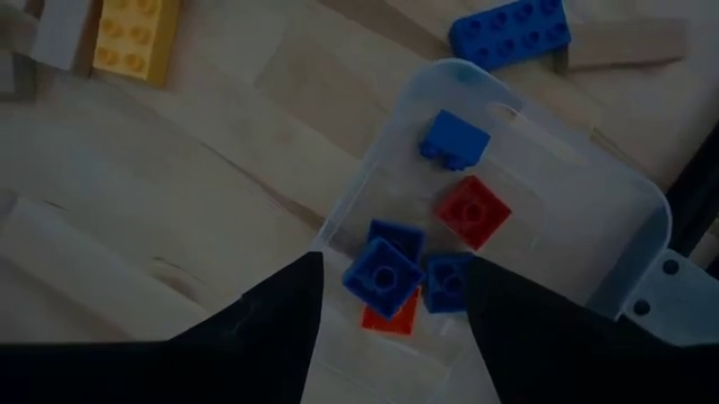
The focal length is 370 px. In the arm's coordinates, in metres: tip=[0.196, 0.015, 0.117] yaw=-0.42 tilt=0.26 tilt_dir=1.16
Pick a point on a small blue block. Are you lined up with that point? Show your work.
Small blue block: at (455, 141)
Going straight down, the gripper lands at: (381, 217)
Error right in the picture: about 0.041 m
Error up in the picture: about 0.043 m
Picture right, in the arm's axes = (cos(yaw), sin(yaw)) = (cos(-0.42), sin(-0.42)) = (0.913, -0.408)
Picture up, in the arm's axes = (-sin(yaw), cos(yaw)) = (0.408, 0.913)
Move = error right * picture right + error up * picture up = 0.041 * (0.913, -0.408) + 0.043 * (0.408, 0.913) = (0.055, 0.023) m
New position = tip + move = (0.196, 0.015) + (0.055, 0.023) = (0.251, 0.038) m
Distance to move = sqrt(0.055^2 + 0.023^2) = 0.060 m
Lined up (within 0.02 m)? 0.060 >= 0.02, so no
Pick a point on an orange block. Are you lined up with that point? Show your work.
Orange block: at (400, 326)
Going straight down, the gripper lands at: (381, 217)
Error right in the picture: about 0.012 m
Error up in the picture: about -0.066 m
Picture right, in the arm's axes = (cos(yaw), sin(yaw)) = (cos(-0.42), sin(-0.42)) = (0.913, -0.408)
Picture up, in the arm's axes = (-sin(yaw), cos(yaw)) = (0.408, 0.913)
Move = error right * picture right + error up * picture up = 0.012 * (0.913, -0.408) + (-0.066) * (0.408, 0.913) = (-0.016, -0.065) m
New position = tip + move = (0.196, 0.015) + (-0.016, -0.065) = (0.180, -0.050) m
Distance to move = sqrt((-0.016)^2 + (-0.065)^2) = 0.067 m
Lined up (within 0.02 m)? 0.067 >= 0.02, so no
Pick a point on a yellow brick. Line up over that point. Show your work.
Yellow brick: at (138, 21)
Going straight down, the gripper lands at: (381, 217)
Error right in the picture: about -0.139 m
Error up in the picture: about 0.113 m
Picture right, in the arm's axes = (cos(yaw), sin(yaw)) = (cos(-0.42), sin(-0.42)) = (0.913, -0.408)
Picture up, in the arm's axes = (-sin(yaw), cos(yaw)) = (0.408, 0.913)
Move = error right * picture right + error up * picture up = -0.139 * (0.913, -0.408) + 0.113 * (0.408, 0.913) = (-0.081, 0.160) m
New position = tip + move = (0.196, 0.015) + (-0.081, 0.160) = (0.115, 0.175) m
Distance to move = sqrt((-0.081)^2 + 0.160^2) = 0.179 m
Lined up to begin with (within 0.02 m)? 0.179 >= 0.02, so no
